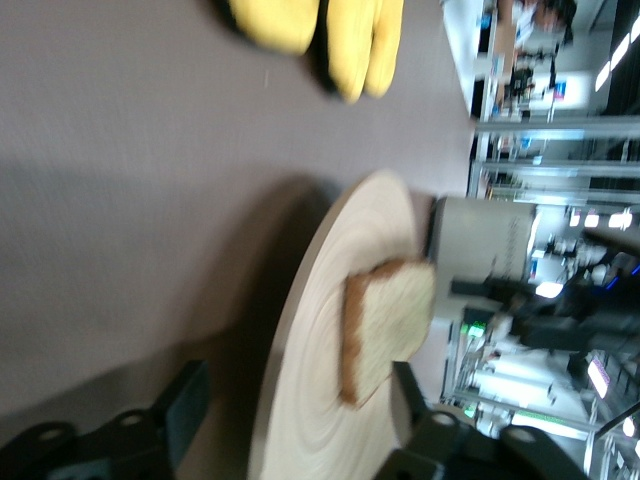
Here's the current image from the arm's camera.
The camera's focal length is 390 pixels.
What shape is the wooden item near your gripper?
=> Round and flat
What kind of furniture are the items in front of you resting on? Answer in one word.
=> Table
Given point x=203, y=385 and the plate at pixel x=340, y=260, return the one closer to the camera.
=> point x=203, y=385
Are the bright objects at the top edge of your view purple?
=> No, they're yellow.
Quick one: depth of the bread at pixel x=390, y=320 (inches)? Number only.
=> 13.6
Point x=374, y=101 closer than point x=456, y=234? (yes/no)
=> yes
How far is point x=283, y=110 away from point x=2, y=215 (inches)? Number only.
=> 6.1
